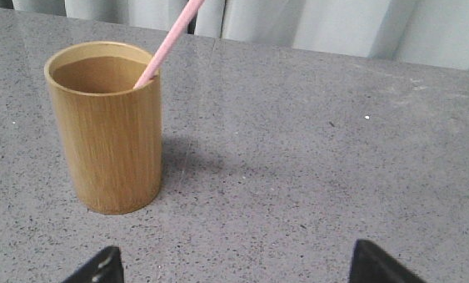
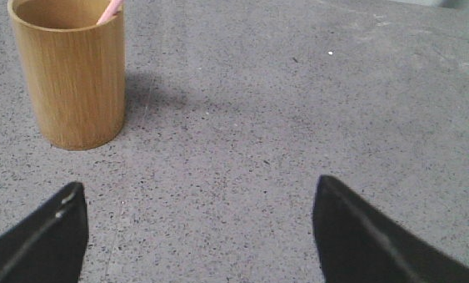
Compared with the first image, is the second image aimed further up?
no

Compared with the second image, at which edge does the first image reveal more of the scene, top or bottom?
top

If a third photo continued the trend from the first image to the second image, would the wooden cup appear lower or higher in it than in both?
higher

